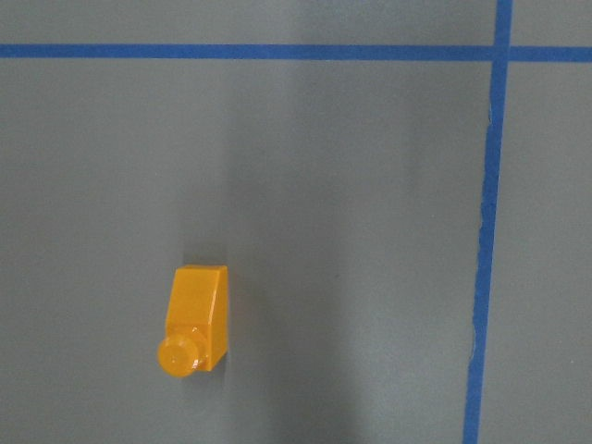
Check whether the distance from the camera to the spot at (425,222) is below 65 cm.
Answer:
yep
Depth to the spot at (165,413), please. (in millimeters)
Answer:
326 mm
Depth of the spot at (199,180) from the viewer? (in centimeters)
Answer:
31.0 cm
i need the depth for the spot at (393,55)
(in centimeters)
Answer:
29.0 cm
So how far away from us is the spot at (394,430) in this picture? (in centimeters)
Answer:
30.8 cm
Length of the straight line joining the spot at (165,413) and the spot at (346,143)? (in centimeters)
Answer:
24.3 cm
